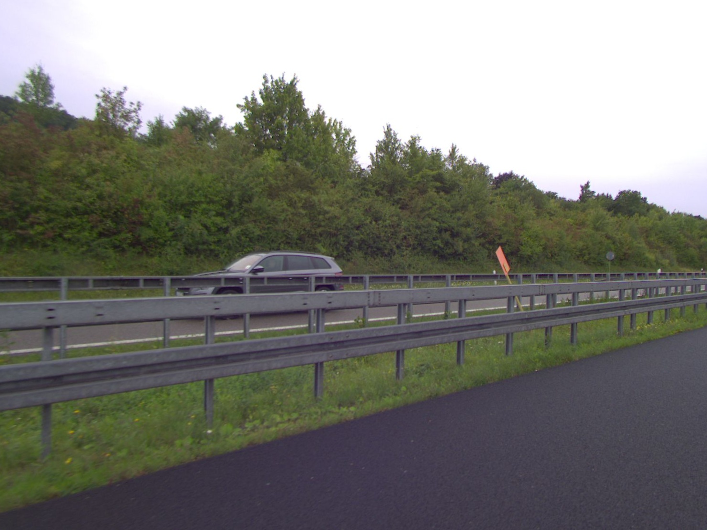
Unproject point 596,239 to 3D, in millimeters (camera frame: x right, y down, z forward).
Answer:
(24732, -2444, 47386)

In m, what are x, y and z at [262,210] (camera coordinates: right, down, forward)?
(-4.46, -2.60, 23.63)

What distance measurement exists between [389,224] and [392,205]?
1.29m

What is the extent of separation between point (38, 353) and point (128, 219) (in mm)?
14921

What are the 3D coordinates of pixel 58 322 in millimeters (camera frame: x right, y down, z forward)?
(-2296, 436, 3770)

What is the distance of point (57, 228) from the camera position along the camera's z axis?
18743 millimetres

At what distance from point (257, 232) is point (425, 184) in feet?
48.1

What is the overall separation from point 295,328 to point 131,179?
14.3 meters

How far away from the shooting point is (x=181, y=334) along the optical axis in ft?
29.2

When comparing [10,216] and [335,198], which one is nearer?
[10,216]

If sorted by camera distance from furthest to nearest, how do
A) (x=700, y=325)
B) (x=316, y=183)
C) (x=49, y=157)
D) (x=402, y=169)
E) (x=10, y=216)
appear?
(x=402, y=169)
(x=316, y=183)
(x=49, y=157)
(x=10, y=216)
(x=700, y=325)

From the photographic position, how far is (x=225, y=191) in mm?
23645

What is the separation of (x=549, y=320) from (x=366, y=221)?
20.4 metres

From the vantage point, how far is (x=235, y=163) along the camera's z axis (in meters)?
24.0

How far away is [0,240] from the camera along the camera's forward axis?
58.9 feet

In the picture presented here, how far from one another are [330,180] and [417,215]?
6.17 metres

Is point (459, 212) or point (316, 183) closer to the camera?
point (316, 183)

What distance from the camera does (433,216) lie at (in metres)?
32.3

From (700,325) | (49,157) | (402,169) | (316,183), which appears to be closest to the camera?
(700,325)

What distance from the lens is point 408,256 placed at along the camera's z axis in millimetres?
30377

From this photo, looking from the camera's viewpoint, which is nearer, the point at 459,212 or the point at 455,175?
the point at 459,212

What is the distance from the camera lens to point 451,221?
32372 mm

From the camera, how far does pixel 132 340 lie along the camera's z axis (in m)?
8.26
